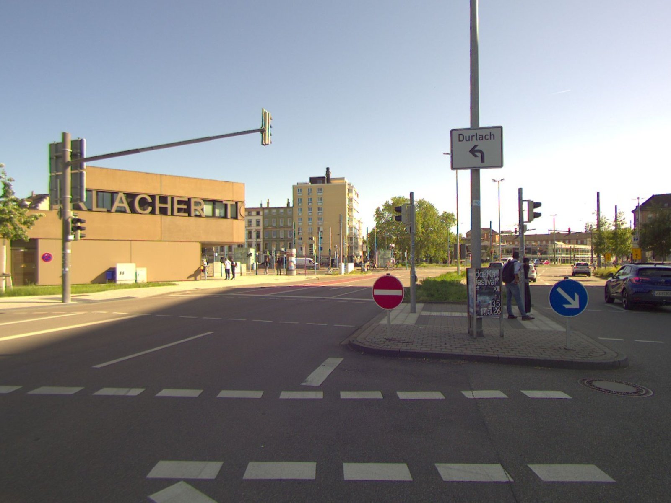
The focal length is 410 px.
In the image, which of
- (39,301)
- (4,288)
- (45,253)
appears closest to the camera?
(39,301)

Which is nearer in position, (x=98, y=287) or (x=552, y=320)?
(x=552, y=320)

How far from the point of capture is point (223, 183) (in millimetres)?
32743

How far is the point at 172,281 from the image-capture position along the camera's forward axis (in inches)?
968

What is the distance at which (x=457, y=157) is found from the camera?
787 centimetres

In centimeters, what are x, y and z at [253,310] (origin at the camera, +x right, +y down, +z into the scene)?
(-227, 159, 1151)

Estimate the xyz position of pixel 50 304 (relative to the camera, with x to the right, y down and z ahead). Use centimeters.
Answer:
(-945, 171, 1374)

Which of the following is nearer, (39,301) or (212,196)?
(39,301)

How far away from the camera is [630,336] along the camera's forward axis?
8271 millimetres

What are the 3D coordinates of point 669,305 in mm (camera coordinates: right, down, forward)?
(11905, 1847, 14623)

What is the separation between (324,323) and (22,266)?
24.7m

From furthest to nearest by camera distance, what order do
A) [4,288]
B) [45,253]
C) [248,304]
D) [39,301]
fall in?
[45,253], [4,288], [39,301], [248,304]

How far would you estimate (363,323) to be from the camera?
8.94m

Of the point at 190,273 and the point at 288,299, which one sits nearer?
the point at 288,299

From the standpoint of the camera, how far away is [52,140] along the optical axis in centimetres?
1634

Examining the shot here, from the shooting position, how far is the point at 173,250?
3038 cm

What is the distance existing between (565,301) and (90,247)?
2865 cm

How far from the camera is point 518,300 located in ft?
35.9

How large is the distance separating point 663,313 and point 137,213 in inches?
1153

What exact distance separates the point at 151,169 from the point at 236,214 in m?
6.96

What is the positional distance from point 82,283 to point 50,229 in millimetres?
5733

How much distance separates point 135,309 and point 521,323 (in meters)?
10.1

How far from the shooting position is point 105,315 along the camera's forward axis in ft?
33.8
